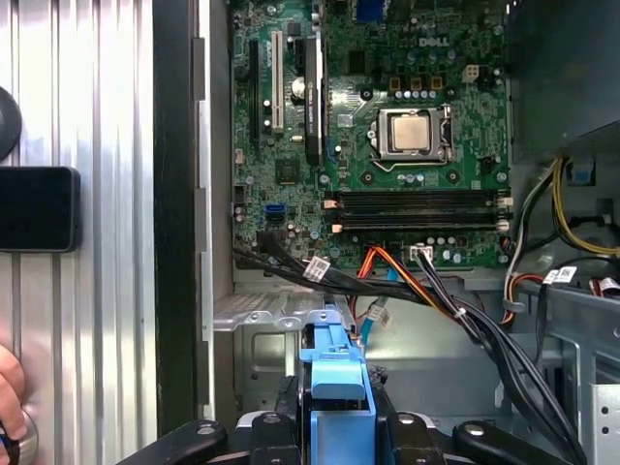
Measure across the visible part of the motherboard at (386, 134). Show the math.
Real span ~ 24.5 cm
Endpoints: (233, 134), (508, 134)
Apparent span = 508 - 233 = 275 px
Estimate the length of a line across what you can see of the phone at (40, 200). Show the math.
Real span ~ 7.9 cm
Endpoints: (40, 167), (40, 252)
Apparent span = 252 - 167 = 85 px
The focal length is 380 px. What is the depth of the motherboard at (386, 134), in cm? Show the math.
Depth = focal length * real span / apparent span = 380 * 24.5 / 275 = 33.9 cm
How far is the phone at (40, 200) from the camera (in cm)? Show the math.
Depth = focal length * real span / apparent span = 380 * 7.9 / 85 = 35.3 cm
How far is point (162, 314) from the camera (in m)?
0.18
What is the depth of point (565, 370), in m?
0.34
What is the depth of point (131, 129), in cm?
36.2
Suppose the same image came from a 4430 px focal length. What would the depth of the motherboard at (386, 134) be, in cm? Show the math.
Depth = focal length * real span / apparent span = 4430 * 24.5 / 275 = 394.7 cm
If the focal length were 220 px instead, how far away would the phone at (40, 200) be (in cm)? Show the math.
Depth = focal length * real span / apparent span = 220 * 7.9 / 85 = 20.4 cm
